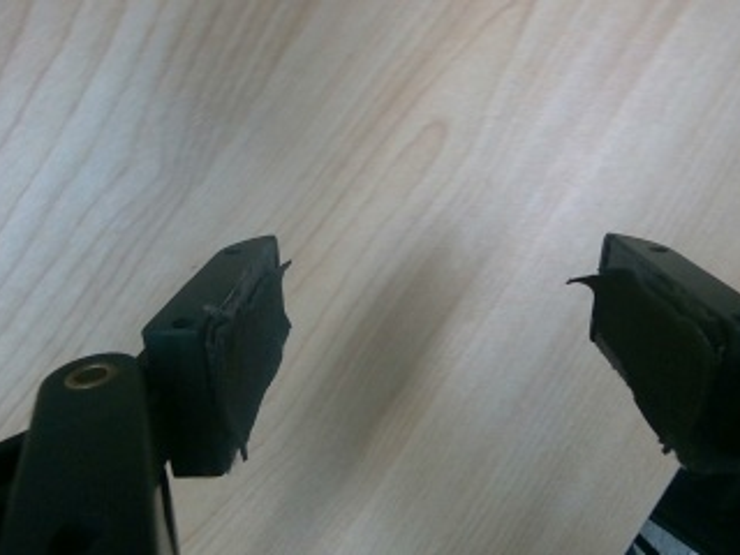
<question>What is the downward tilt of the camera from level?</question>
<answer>86 deg</answer>
